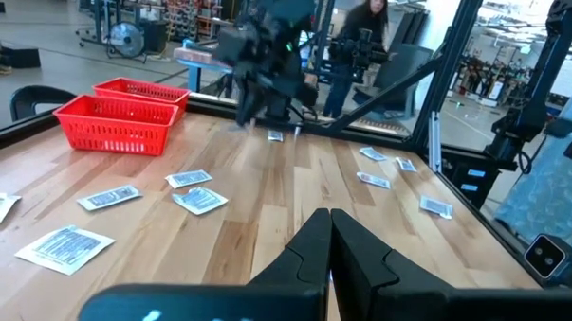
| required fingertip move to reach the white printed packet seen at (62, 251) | 0.243 m to the left, 0.113 m down, 0.150 m forward |
